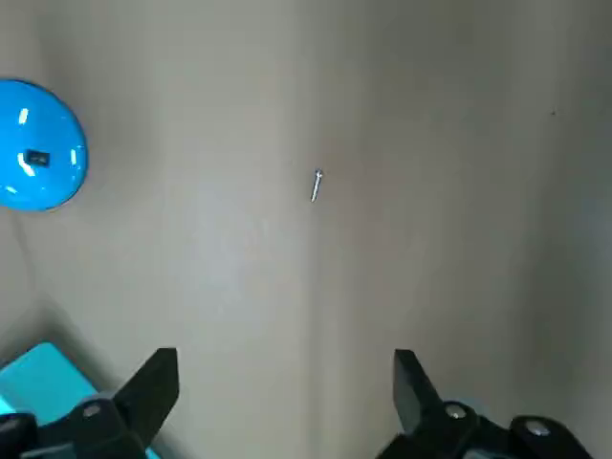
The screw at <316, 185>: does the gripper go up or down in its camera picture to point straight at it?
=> up
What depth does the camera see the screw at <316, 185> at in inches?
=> approximately 16.9 inches
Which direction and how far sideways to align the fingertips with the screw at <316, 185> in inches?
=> right: 0.6 inches
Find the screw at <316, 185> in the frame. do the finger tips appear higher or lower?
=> lower
